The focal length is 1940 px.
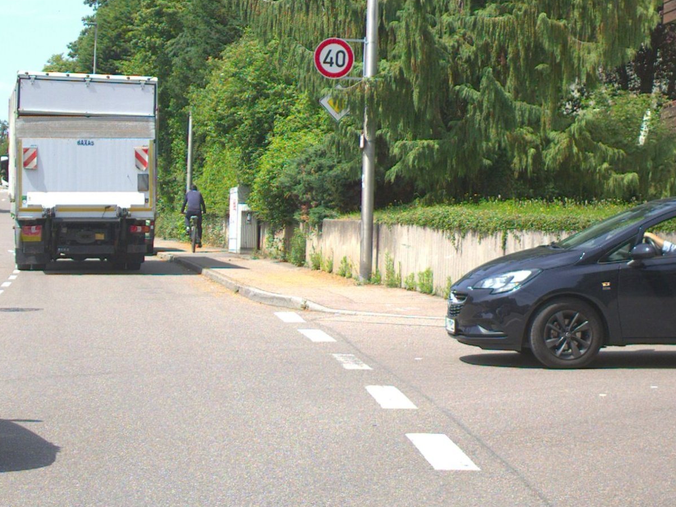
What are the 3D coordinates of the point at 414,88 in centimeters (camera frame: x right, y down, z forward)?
(111, -238, 2825)

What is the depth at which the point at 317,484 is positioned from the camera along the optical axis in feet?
33.2

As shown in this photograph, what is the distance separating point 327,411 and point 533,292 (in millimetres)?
3718

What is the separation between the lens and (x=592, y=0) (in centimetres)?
2946

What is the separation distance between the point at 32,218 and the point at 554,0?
10743 mm

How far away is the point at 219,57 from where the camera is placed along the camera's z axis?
52.8 m

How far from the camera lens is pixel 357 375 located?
52.6ft

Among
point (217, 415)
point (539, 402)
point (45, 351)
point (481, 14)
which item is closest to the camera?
point (217, 415)

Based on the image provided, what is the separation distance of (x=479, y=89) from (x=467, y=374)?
1198 cm

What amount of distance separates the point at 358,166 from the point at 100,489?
25419mm

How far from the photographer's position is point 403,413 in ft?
43.7

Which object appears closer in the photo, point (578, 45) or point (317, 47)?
point (578, 45)

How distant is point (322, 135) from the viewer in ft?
126

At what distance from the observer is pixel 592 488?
10153 mm

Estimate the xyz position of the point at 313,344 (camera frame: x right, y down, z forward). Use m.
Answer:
(-0.24, 0.89, 19.19)

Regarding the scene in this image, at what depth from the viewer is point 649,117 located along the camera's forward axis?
37.0 m

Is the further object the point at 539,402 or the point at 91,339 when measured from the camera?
the point at 91,339

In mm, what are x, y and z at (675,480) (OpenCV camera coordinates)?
(1809, 1205, 10529)

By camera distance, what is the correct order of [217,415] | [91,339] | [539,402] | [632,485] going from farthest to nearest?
1. [91,339]
2. [539,402]
3. [217,415]
4. [632,485]

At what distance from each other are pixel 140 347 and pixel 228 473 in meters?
8.40

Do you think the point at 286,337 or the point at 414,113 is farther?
the point at 414,113

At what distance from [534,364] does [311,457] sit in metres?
6.50

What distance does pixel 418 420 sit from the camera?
12992 mm
